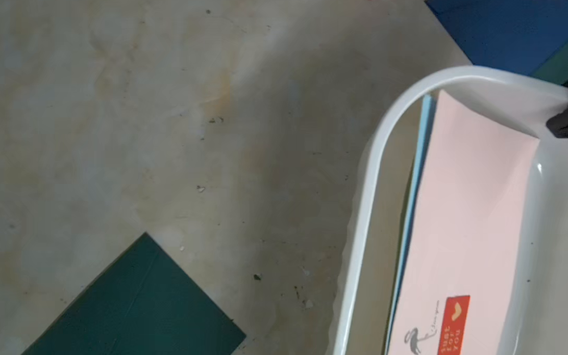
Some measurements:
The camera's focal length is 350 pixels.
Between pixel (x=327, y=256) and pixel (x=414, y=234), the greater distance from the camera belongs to pixel (x=327, y=256).
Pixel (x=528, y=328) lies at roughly eight inches from the camera.
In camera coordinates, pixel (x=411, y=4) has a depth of twelve inches.
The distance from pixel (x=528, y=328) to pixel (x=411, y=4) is eleven inches.
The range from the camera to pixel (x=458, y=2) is twelve inches.
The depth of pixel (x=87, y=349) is eleven inches.
